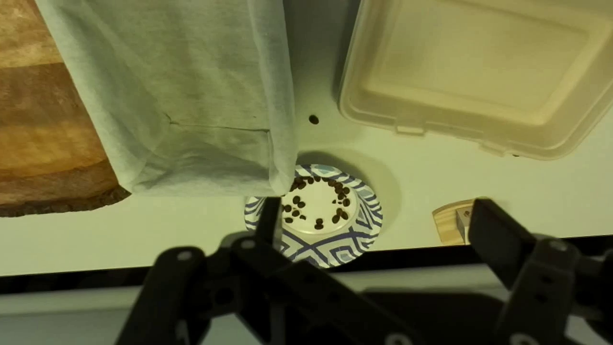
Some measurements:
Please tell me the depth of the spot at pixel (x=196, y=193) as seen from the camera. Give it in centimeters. 30 cm
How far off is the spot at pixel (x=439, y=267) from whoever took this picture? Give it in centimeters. 48 cm
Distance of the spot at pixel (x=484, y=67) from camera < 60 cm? yes
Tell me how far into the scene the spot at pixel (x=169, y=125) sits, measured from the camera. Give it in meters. 0.33 m
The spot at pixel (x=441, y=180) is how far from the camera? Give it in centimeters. 39 cm
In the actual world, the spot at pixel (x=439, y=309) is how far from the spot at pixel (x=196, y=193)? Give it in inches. 10 in
